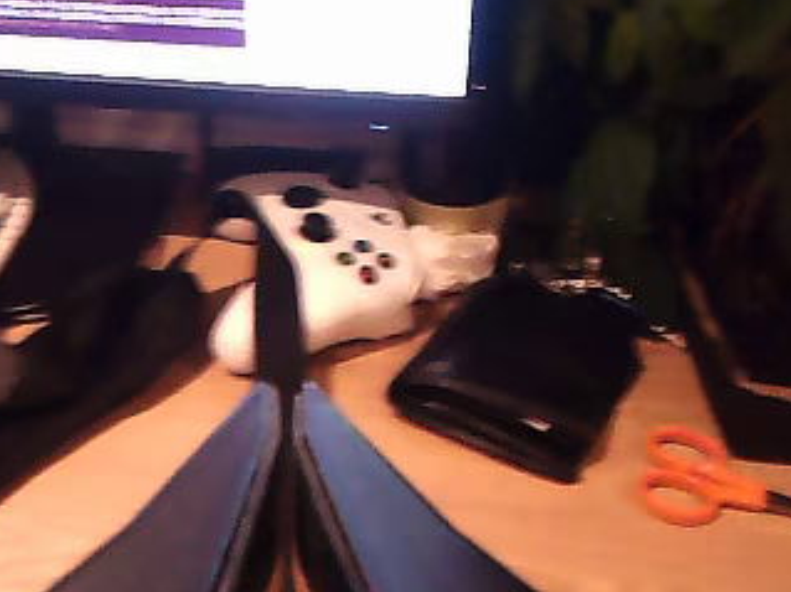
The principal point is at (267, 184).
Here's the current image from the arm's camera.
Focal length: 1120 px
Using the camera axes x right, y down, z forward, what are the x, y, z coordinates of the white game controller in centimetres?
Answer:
(4.1, 2.8, 57.8)
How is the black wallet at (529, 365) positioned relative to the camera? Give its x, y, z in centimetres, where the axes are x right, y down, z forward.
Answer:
(12.1, 8.4, 51.9)
